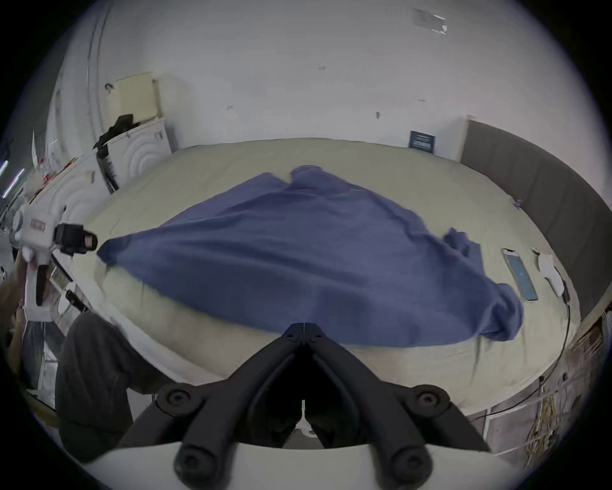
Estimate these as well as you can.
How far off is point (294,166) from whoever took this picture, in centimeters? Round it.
54 centimetres.
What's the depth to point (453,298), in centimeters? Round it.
Looks like 20 centimetres.
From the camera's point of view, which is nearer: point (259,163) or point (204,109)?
The nearer one is point (259,163).
